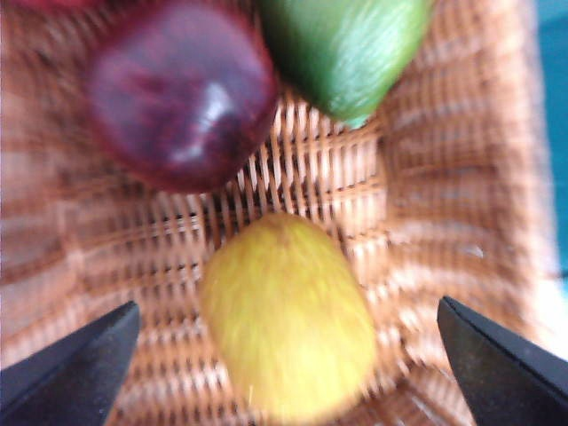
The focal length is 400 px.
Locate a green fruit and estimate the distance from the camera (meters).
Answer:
(347, 49), 0.121 meters

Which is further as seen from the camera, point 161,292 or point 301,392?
point 161,292

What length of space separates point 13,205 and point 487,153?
0.16 metres

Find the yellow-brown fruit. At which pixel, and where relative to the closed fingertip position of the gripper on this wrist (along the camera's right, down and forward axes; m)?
(287, 315), offset (-0.002, 0.002, 0.002)

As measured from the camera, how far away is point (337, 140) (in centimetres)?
17.1

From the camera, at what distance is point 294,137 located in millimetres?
168

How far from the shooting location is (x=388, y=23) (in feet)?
0.39

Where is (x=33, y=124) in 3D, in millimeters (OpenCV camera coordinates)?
(-94, -32, 147)

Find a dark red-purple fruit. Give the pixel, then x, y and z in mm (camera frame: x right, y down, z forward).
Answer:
[181, 93], at (-28, -31, 105)

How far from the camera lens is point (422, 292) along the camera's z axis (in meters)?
0.17

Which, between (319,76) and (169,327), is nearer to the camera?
(319,76)

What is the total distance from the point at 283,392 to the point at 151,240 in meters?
0.08

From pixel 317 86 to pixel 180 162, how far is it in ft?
0.17

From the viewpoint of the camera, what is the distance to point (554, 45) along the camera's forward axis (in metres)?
0.19

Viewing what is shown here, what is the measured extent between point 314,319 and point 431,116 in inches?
3.30

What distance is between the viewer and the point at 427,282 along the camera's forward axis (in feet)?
0.54

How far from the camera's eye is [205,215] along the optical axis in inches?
6.56

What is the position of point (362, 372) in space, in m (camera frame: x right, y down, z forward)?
(0.024, 0.053, 0.134)

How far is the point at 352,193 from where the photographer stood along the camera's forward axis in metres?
0.17

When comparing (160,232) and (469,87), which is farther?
(160,232)
